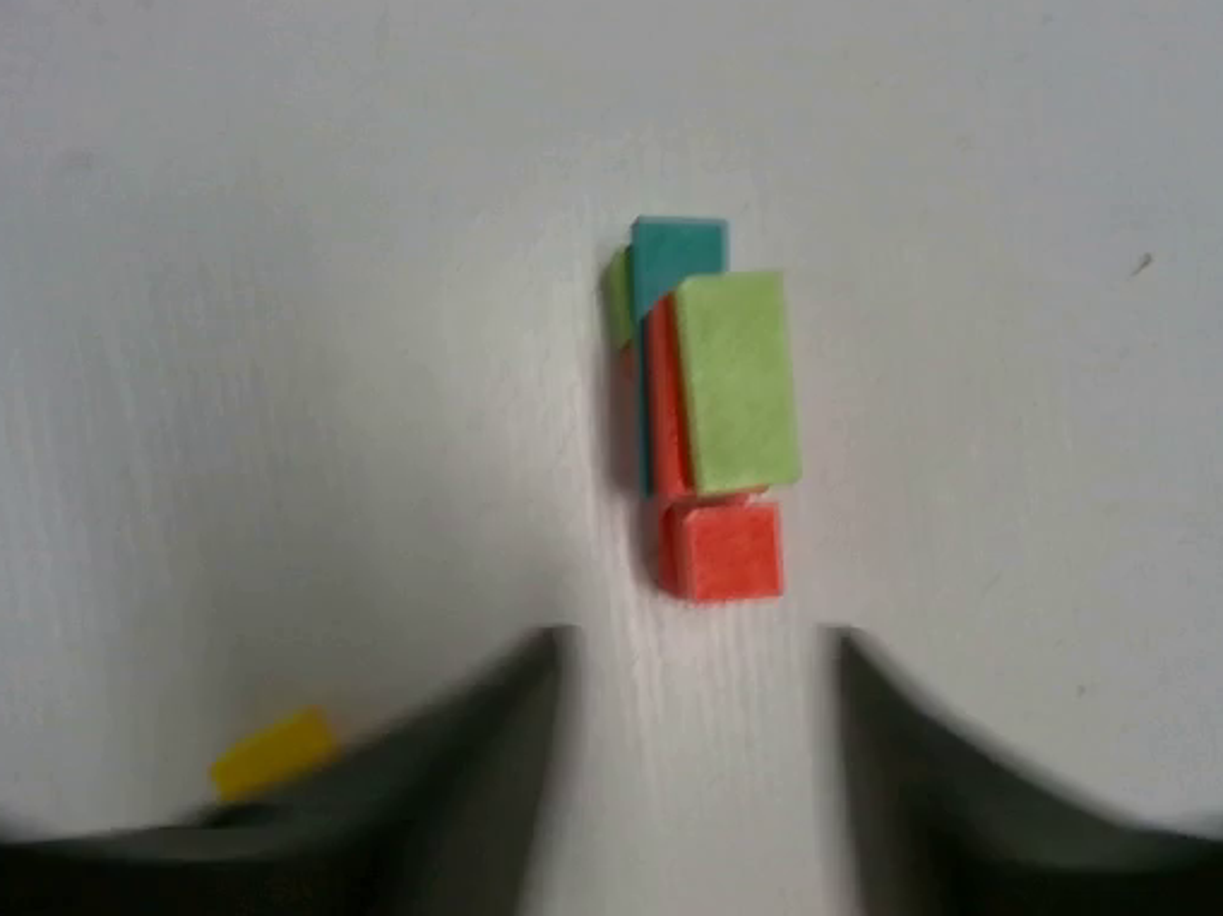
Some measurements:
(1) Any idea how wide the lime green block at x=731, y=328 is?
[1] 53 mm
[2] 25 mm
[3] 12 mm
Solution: 2
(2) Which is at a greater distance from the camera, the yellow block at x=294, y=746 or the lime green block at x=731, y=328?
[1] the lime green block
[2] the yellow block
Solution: 2
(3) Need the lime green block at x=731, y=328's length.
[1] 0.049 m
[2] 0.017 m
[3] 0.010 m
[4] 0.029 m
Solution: 1
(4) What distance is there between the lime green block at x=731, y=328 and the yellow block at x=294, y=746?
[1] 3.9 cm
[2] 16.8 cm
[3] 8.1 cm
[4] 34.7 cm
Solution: 2
